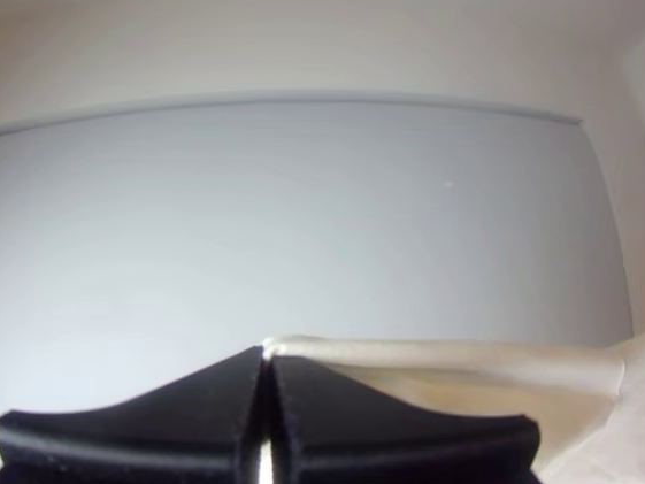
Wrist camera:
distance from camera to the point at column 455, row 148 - 90 centimeters
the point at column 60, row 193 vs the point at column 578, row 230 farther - the point at column 578, row 230
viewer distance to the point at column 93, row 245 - 71 centimeters
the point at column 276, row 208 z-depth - 79 centimeters
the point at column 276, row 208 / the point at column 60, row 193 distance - 48 centimeters
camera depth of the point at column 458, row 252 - 84 centimeters
